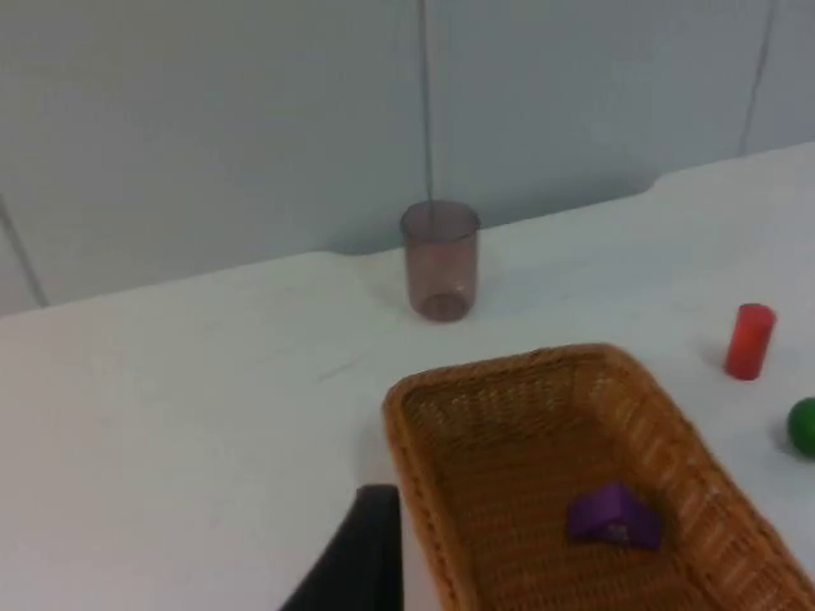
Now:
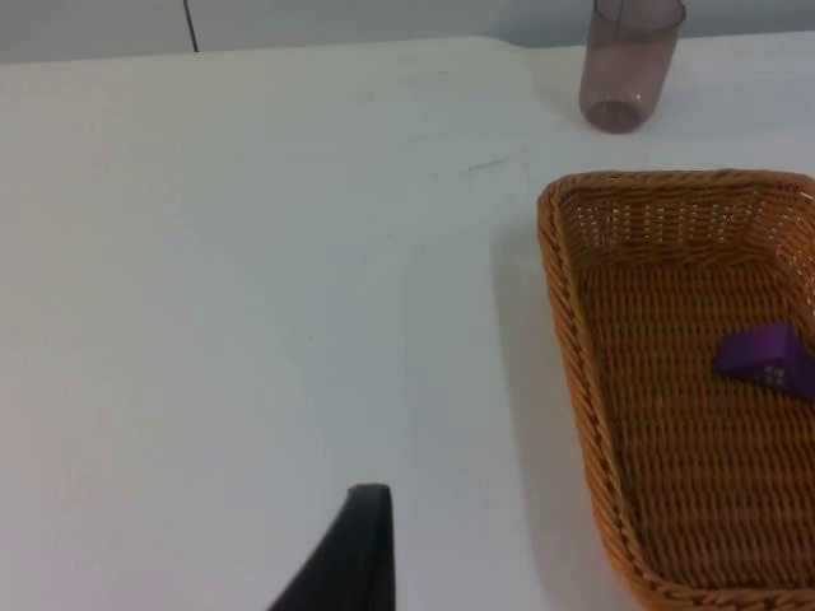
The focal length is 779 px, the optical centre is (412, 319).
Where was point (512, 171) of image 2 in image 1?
[360, 373]
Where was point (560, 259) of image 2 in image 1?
[409, 460]
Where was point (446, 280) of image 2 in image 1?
[312, 494]
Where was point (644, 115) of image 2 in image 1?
[469, 301]
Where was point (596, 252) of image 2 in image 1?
[446, 441]
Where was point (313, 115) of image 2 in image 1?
[164, 350]
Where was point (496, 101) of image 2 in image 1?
[336, 308]
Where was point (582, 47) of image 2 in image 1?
[401, 249]
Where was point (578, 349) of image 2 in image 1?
[437, 547]
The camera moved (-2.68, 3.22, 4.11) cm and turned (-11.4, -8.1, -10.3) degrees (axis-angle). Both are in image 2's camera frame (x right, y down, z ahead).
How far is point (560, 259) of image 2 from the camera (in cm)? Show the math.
In image 1: (409, 460)
Lens distortion: small
Corrected for the turn = (409, 460) rotated by (11.4, 8.1, 10.3) degrees = (508, 312)
Parallax in y = 312 - 259 = 53 px
Pixels from centre = 312 - 319 = -7 px
Depth = (focal length * move down - pixels from centre * move ahead) / parallax = (779 * 3.22 - (-7) * 4.11) / 53 = (2508.38 - (-28.77)) / 53 = 2537.15 / 53 = 47.9 cm
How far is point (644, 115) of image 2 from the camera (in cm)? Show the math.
In image 1: (469, 301)
Lens distortion: small
Corrected for the turn = (469, 301) rotated by (11.4, 8.1, 10.3) degrees = (601, 163)
Parallax in y = 163 - 115 = 48 px
Pixels from centre = 163 - 319 = -156 px
Depth = (focal length * move down - pixels from centre * move ahead) / parallax = (779 * 3.22 - (-156) * 4.11) / 48 = (2508.38 - (-641.16)) / 48 = 3149.54 / 48 = 65.6 cm
